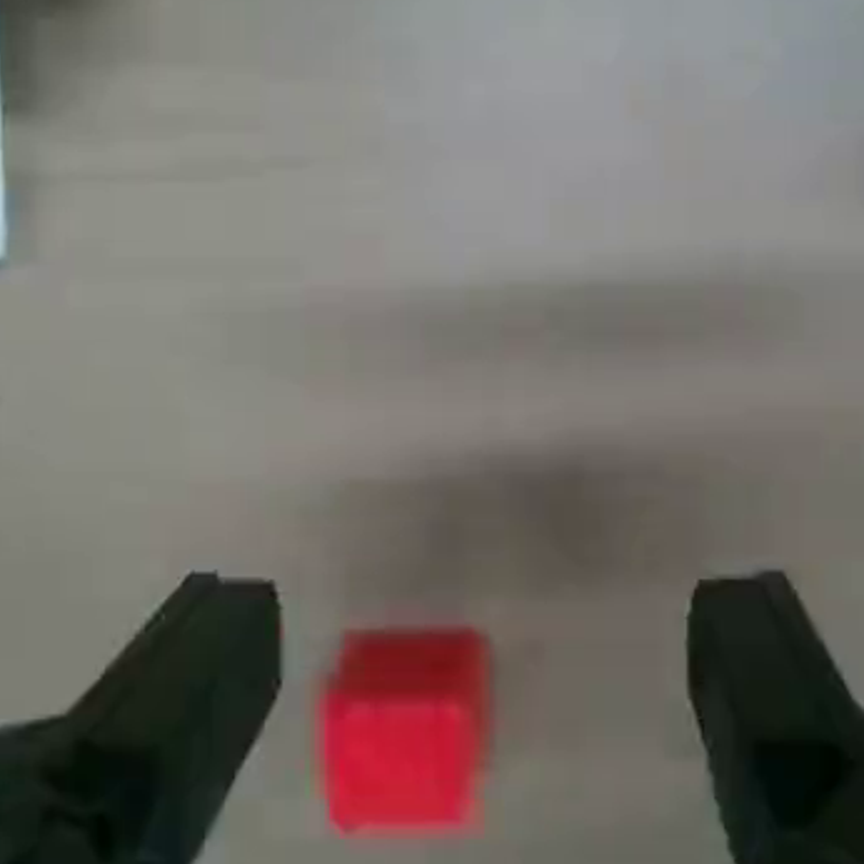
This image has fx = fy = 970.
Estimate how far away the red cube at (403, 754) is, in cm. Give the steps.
Real size ~ 6.7 cm
Edges: (403, 630), (403, 832)
Apparent size = 832 - 630 = 202 px
Depth = focal length * real size / apparent size = 970 * 6.7 / 202 = 32.2 cm
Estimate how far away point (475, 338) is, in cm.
34.9
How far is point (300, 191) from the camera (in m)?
0.344
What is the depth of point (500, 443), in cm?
35.4
